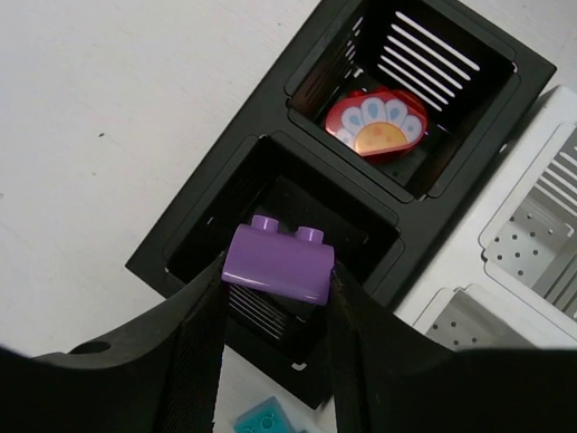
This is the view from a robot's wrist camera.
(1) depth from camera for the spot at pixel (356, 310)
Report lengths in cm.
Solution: Looks like 9.8 centimeters.
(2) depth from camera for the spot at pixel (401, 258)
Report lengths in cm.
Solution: Looks like 19.1 centimeters.
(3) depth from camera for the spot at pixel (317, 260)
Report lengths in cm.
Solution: Looks like 13.5 centimeters.
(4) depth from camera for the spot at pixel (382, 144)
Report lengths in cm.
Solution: Looks like 26.9 centimeters.
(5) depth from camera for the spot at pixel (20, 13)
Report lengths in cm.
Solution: Looks like 34.9 centimeters.
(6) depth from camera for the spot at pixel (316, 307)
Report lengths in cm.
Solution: Looks like 29.1 centimeters.
